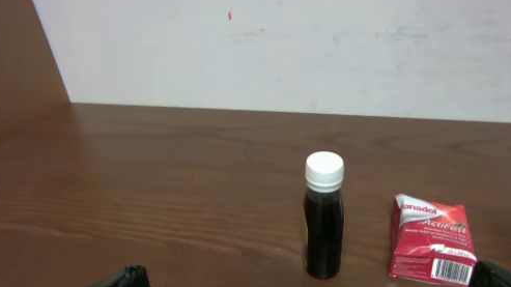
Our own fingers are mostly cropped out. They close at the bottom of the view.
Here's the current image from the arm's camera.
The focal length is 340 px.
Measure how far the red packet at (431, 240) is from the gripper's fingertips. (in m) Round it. 0.23
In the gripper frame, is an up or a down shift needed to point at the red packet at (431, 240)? down
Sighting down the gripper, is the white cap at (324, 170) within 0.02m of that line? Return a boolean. false
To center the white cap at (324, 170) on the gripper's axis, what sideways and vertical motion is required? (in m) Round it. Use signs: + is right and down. [0.02, 0.04]
